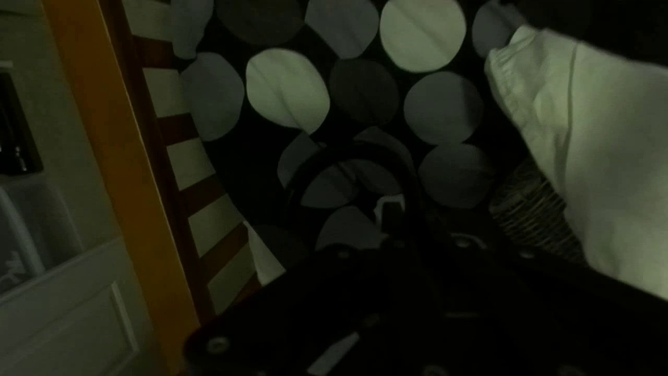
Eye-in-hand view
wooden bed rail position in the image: 125,172
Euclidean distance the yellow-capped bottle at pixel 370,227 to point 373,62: Not in view.
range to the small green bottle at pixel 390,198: Not in the image.
